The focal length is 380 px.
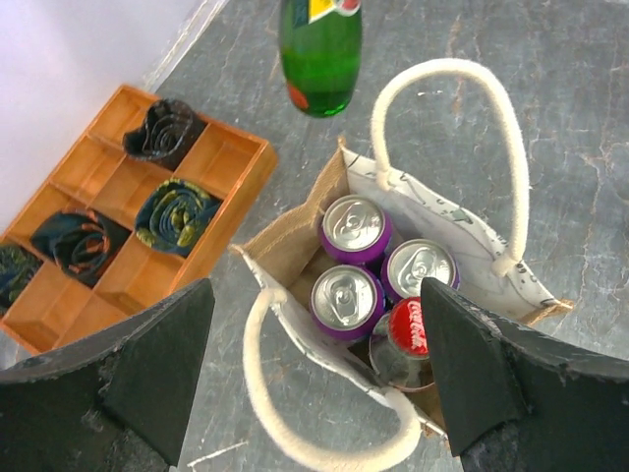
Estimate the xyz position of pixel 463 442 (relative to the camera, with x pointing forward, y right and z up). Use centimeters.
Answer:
(10.5, 3.9, -5.7)

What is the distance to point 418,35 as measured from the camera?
21.50 inches

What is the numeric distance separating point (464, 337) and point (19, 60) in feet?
1.879

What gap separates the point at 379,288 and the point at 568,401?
263mm

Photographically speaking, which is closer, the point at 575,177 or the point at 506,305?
the point at 506,305

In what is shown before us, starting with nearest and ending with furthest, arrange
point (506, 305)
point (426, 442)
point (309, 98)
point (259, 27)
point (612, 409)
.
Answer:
point (612, 409) → point (506, 305) → point (309, 98) → point (426, 442) → point (259, 27)

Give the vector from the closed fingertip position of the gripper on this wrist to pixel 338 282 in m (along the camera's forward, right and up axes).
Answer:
(0.172, 0.017, -0.020)

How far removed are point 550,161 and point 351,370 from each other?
350mm

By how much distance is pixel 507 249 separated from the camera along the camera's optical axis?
0.270 metres

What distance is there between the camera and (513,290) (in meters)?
0.285

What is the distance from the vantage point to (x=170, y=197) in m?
0.463

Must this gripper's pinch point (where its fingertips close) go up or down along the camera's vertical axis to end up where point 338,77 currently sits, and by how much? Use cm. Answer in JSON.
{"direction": "up", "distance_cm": 14.4}

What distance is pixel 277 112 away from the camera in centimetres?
54.2

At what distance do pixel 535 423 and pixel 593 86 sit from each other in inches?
21.42

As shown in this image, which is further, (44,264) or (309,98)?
(44,264)

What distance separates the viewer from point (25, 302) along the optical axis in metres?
0.457

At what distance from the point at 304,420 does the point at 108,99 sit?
20.01 inches

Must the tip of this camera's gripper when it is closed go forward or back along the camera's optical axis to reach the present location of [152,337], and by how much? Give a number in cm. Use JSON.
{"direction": "back", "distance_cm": 5.3}

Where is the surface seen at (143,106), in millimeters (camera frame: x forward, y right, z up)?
(565, -262, 191)

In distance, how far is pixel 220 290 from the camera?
1.514 ft

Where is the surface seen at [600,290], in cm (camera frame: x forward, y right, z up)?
(38.7, 28.5, -5.6)

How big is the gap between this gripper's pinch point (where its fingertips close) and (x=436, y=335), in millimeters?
49

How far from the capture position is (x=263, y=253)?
1.054ft

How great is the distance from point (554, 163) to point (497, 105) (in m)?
0.262

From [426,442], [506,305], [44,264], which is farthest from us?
[44,264]

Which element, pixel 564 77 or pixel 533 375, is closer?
pixel 533 375

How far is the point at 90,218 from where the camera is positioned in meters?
0.448
